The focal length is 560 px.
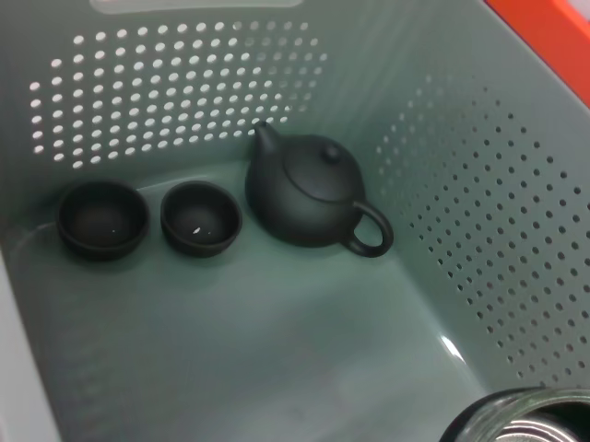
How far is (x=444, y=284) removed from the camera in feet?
1.16

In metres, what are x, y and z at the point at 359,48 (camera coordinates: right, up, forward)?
(0.035, 0.104, 0.333)

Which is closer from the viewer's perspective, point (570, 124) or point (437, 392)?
point (570, 124)

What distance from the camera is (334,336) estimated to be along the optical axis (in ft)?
1.09

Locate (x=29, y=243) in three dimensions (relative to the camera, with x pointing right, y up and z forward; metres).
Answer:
(-0.145, -0.011, 0.301)

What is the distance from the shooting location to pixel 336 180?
0.34m

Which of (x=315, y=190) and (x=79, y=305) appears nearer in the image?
(x=79, y=305)

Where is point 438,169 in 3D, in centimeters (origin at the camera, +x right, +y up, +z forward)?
(8.2, 3.2, 33.6)

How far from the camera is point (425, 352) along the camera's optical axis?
348mm

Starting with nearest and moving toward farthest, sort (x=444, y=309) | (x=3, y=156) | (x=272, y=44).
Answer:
(x=3, y=156)
(x=272, y=44)
(x=444, y=309)

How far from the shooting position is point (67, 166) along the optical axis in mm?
300

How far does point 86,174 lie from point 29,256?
0.05m

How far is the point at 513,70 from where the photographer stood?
0.941 ft

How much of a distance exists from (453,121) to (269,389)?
0.18 meters

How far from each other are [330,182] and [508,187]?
3.98 inches

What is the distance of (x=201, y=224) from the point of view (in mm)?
335

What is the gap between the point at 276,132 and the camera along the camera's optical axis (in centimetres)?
35.9

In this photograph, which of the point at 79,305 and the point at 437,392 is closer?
the point at 79,305

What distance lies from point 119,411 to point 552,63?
0.27 m

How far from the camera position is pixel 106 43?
0.26 meters

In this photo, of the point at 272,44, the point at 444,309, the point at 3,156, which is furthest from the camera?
the point at 444,309

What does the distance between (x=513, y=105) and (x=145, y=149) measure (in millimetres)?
204

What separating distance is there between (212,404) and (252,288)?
0.07m
